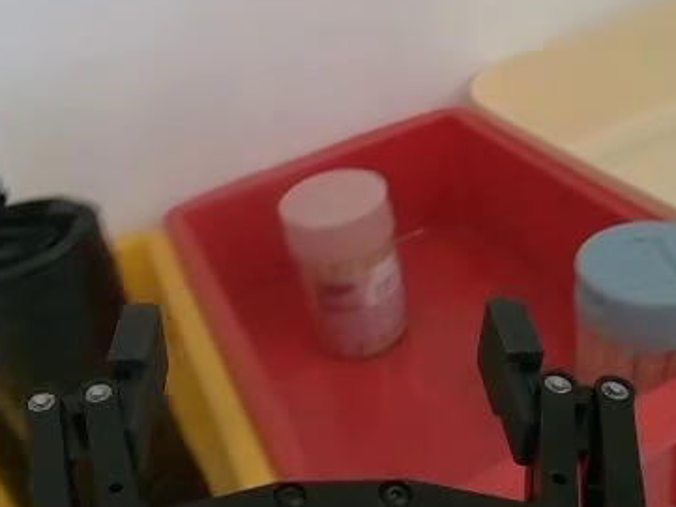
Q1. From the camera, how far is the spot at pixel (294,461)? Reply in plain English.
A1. It's about 241 mm away.

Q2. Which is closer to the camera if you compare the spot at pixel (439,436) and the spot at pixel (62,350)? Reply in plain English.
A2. The spot at pixel (62,350) is nearer the lens.

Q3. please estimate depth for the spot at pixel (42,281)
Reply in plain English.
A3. Approximately 182 mm.

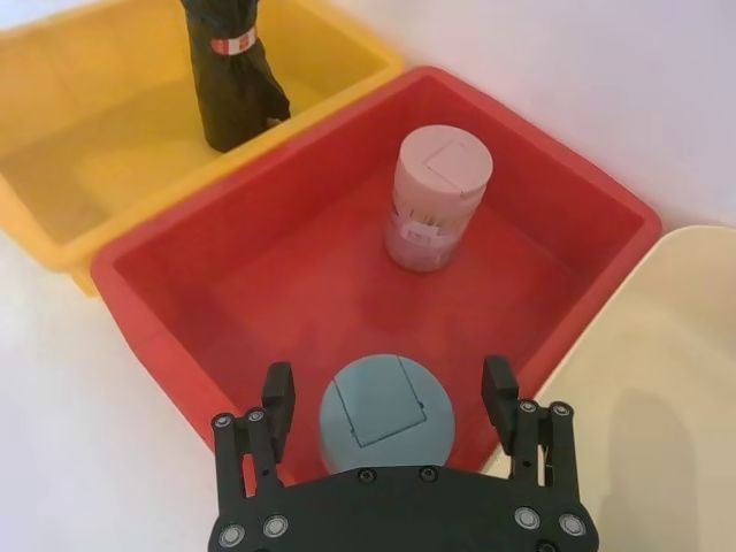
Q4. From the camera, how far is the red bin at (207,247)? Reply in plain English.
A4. It's about 241 mm away.

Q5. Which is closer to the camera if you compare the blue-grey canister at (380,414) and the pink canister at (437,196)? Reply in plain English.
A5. The blue-grey canister is nearer the lens.

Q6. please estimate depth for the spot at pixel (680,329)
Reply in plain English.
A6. Approximately 283 mm.

